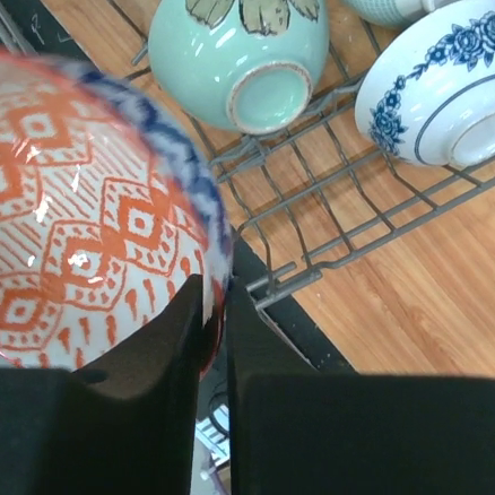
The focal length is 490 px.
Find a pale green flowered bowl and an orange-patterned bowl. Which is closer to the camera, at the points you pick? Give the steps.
Pale green flowered bowl: pixel (237, 45), depth ≈ 26.5 cm
Orange-patterned bowl: pixel (15, 153), depth ≈ 16.1 cm
Compare the depths: 16.1 < 26.5
Answer: orange-patterned bowl
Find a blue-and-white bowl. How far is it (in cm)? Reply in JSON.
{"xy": [448, 87], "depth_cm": 27.2}
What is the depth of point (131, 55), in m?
0.367
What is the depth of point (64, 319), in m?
0.181
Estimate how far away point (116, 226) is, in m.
0.177
